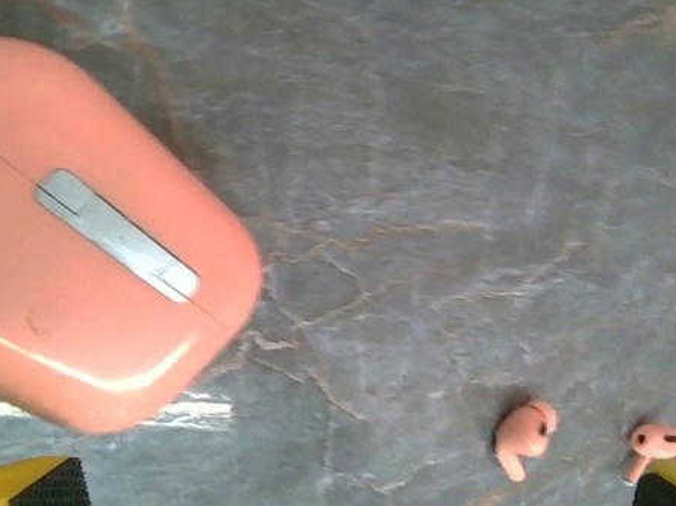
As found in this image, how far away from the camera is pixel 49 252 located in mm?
79

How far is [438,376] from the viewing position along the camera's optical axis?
0.552 feet

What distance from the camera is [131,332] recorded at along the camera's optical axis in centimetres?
8.9

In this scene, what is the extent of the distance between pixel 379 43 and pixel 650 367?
0.198m

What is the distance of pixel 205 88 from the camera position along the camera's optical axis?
4.11 inches

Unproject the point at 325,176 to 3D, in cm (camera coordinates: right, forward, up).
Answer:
(-0.3, 12.4, 1.6)

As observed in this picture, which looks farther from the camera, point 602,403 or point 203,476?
point 602,403

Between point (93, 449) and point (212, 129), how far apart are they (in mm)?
67

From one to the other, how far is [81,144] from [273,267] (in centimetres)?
5.3

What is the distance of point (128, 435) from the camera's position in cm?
12.0

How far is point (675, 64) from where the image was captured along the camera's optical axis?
0.177 m

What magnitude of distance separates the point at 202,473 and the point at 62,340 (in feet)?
0.208

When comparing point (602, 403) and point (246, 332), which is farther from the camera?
point (602, 403)

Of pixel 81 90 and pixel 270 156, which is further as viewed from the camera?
pixel 270 156

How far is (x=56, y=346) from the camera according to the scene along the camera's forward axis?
0.084 m

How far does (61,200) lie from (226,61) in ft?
0.135

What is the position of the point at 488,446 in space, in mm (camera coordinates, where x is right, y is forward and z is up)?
(51, 197, -65)

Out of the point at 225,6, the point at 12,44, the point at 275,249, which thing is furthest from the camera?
the point at 275,249

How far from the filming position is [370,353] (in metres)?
0.150

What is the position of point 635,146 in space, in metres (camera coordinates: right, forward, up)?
(0.092, 0.181, 0.033)

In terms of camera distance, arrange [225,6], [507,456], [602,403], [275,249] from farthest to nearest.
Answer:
[602,403], [507,456], [275,249], [225,6]

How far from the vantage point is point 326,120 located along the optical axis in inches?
4.71
